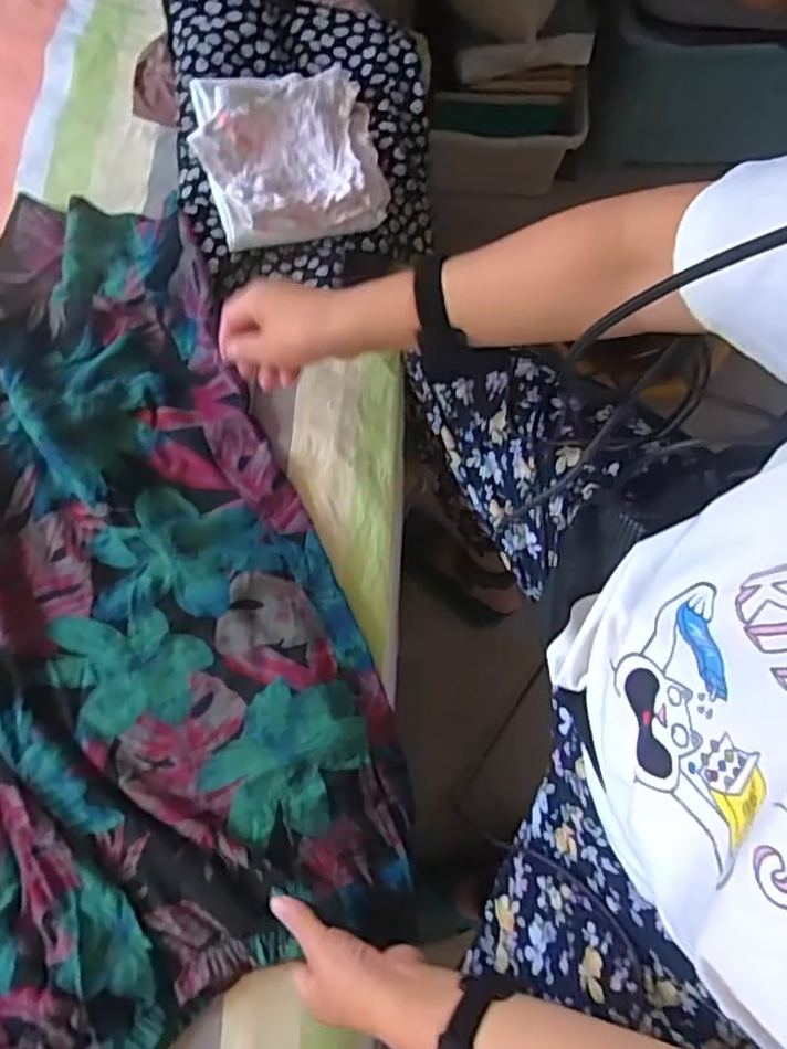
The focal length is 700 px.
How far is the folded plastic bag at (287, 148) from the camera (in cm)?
65.9
